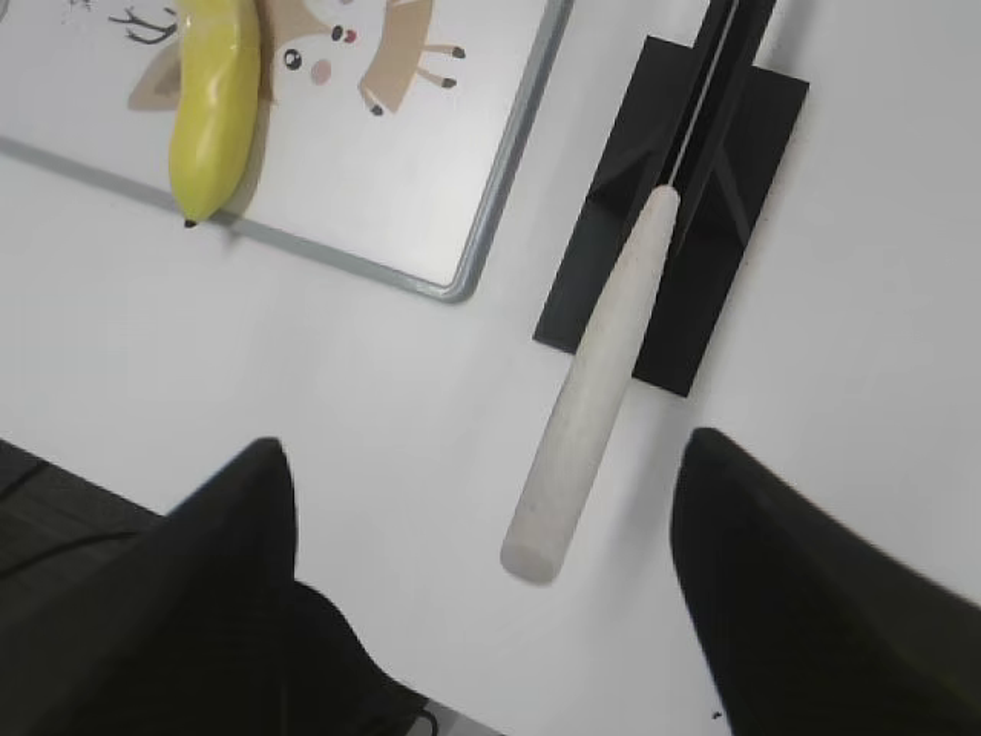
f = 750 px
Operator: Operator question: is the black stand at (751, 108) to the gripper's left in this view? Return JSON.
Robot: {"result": false}
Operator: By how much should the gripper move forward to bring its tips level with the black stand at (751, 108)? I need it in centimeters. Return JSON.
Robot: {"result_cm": 25.4}
